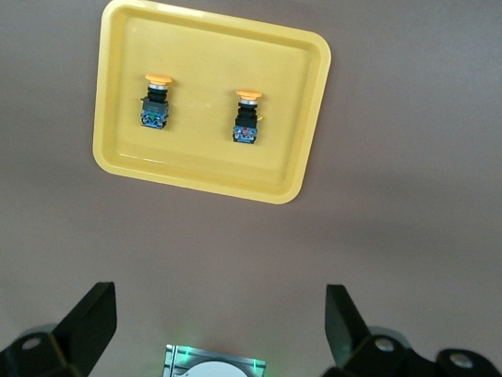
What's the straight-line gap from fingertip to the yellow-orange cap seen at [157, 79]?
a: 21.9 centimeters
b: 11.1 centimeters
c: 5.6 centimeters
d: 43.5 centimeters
d
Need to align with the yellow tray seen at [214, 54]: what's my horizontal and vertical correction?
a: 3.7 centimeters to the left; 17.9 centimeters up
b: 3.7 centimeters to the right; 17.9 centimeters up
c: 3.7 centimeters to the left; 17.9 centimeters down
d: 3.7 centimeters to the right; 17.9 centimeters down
a
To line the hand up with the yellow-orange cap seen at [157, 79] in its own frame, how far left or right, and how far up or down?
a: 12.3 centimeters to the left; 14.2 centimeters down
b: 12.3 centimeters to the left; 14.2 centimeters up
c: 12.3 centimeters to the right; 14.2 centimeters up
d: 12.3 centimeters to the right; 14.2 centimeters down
b
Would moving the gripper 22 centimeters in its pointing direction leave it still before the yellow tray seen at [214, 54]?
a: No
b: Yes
b
